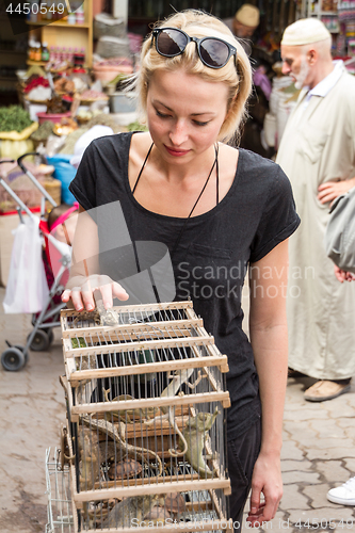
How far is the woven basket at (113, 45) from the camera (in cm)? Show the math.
Endpoints: (95, 49), (129, 49)
True size ≈ 37.5 cm
Apparent size = 129 - 95 = 34 px
Focal length ≈ 620 px
Depth = focal length × true size / apparent size = 620 × 37.5 / 34 = 683.8 cm
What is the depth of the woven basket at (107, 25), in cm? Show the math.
Endpoints: (93, 26), (125, 26)
True size ≈ 35.8 cm
Apparent size = 125 - 93 = 32 px
Depth = focal length × true size / apparent size = 620 × 35.8 / 32 = 693.6 cm
